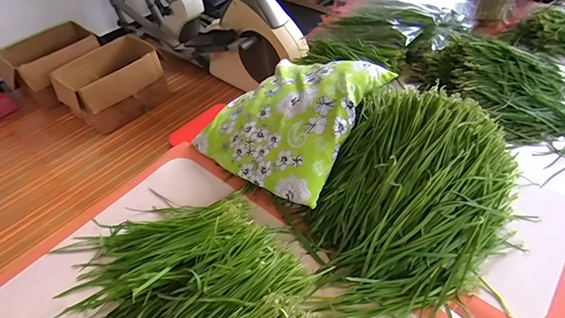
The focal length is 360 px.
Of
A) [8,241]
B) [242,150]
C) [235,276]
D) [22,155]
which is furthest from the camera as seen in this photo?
[22,155]

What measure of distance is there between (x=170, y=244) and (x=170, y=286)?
0.078 metres

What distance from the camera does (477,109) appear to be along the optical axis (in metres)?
0.635

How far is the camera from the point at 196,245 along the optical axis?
2.124ft

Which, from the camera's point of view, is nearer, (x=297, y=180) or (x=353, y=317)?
(x=353, y=317)

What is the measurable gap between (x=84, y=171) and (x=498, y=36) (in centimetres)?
190.7

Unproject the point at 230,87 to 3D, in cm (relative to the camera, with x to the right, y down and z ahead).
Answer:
(-32.7, -44.8, 225.6)

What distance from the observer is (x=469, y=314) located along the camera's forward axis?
0.591 meters

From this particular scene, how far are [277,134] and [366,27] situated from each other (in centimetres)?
58.7

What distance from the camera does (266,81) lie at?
91.0cm

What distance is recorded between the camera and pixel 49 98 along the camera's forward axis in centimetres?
208.8

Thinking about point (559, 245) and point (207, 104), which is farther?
point (207, 104)

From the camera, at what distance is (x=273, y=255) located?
24.12 inches

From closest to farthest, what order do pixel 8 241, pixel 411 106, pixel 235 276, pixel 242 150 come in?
pixel 235 276, pixel 411 106, pixel 242 150, pixel 8 241

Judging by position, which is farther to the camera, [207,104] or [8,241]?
[207,104]

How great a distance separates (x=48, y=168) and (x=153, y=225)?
1550mm

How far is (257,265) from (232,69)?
1.819m

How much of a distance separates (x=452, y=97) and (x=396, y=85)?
35.9 centimetres

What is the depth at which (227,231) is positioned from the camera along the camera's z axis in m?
0.662

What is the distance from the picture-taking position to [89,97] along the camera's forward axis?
72.43 inches

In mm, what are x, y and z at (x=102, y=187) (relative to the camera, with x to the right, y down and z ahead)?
(-862, 135, 1720)

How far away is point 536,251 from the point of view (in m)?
0.665

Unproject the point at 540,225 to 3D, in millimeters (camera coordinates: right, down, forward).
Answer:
(488, 127, 681)
